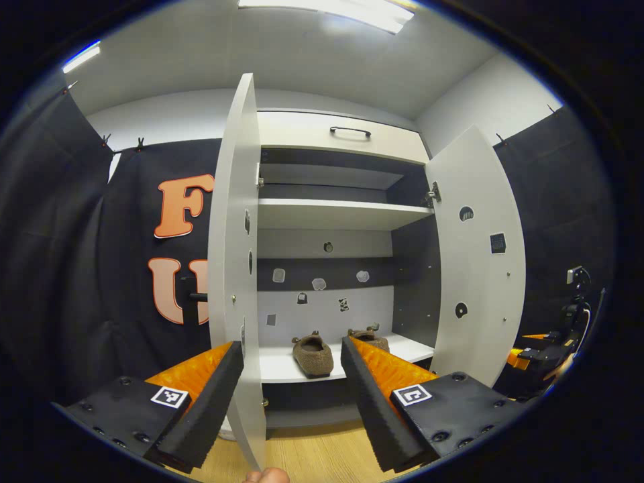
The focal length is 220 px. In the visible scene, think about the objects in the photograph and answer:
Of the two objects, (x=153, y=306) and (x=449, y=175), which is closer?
(x=449, y=175)

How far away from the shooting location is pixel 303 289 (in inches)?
26.91

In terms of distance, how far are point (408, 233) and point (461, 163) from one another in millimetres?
323

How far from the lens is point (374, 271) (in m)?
0.747

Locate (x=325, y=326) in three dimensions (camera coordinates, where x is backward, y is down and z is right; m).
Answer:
(-0.686, 0.330, 0.018)

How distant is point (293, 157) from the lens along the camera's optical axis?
534 mm

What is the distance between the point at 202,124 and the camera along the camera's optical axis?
967 millimetres

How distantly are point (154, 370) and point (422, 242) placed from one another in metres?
1.188

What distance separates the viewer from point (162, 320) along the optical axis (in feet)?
2.036

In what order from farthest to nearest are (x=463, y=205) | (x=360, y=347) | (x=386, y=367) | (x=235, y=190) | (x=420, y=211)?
(x=420, y=211), (x=463, y=205), (x=235, y=190), (x=360, y=347), (x=386, y=367)

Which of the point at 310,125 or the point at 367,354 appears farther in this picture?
the point at 310,125

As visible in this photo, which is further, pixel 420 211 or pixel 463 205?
pixel 420 211

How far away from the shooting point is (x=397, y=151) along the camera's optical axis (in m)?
0.550

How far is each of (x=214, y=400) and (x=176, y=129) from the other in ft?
4.807

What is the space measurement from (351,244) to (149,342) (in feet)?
3.119

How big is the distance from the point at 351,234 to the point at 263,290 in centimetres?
36.9

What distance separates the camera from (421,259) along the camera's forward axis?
60.0 centimetres

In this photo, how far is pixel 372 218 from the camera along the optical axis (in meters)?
0.610

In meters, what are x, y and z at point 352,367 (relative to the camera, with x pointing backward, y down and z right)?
(-0.111, 0.088, 0.022)

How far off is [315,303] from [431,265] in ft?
1.281

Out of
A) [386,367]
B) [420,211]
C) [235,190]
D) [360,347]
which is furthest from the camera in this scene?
[420,211]

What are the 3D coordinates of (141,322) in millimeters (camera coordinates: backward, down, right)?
(-592, 387, -730)

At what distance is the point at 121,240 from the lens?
591 millimetres
